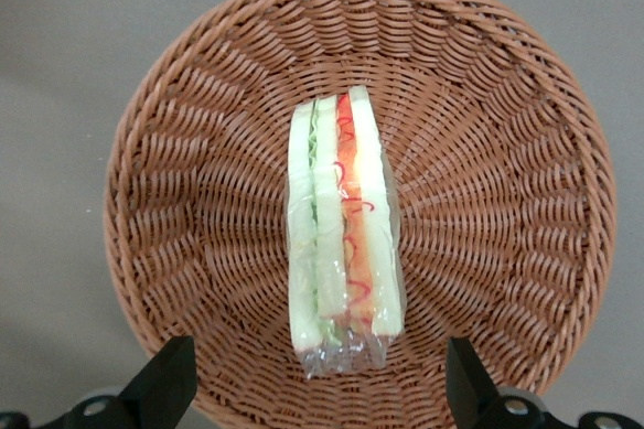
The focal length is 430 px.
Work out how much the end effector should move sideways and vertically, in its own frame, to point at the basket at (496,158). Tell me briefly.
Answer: You'd move 10.4 cm to the right and 6.4 cm up.
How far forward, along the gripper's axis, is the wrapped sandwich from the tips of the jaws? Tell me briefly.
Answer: 3.6 cm.
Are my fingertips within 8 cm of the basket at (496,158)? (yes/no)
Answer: no
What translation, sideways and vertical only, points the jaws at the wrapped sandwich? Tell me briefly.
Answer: Correction is 0.6 cm to the right and 3.4 cm up.
